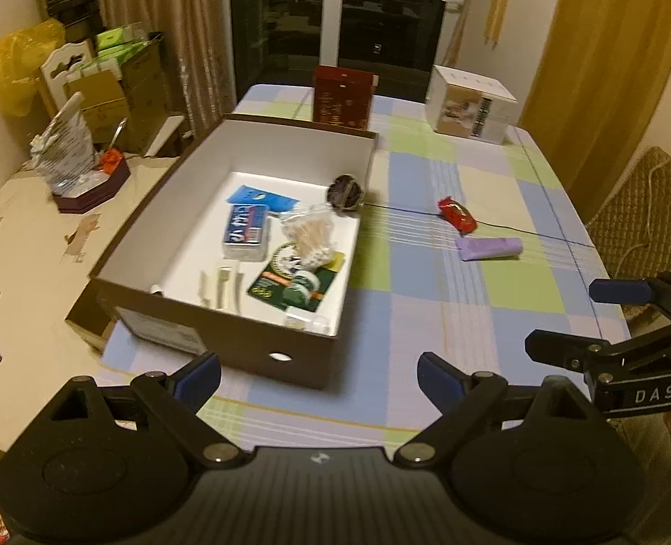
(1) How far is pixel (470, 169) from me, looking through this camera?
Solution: around 25.1 in
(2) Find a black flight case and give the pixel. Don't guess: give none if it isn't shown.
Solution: none
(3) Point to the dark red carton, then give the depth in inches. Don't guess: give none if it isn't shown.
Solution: (342, 100), 21.2 in
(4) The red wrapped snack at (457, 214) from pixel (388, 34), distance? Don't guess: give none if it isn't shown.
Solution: around 74.2 in
